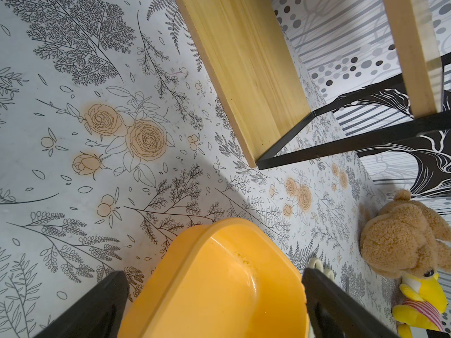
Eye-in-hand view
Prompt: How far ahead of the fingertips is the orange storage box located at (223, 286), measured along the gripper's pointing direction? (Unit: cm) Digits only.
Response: 7.3

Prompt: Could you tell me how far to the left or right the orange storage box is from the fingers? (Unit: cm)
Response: right by 1.4

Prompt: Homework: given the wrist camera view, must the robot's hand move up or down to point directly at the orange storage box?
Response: down

